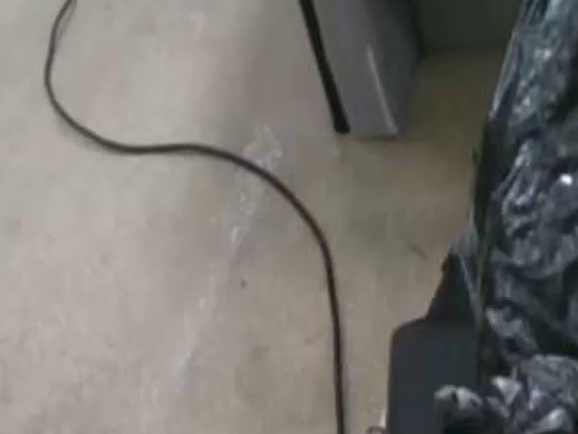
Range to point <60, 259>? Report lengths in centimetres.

The distance between the lens and point <60, 259> is 73.1 centimetres.

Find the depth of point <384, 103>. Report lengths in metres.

The z-distance from the camera to point <384, 103> is 0.655 metres.

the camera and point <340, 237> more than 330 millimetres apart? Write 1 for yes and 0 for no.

1

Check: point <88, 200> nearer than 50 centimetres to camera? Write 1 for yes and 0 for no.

0

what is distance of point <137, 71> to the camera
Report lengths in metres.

The distance between the lens and point <137, 71> is 0.898 metres.

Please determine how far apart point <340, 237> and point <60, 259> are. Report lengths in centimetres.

Taking depth into account, point <340, 237> and point <60, 259> are 30.1 centimetres apart.

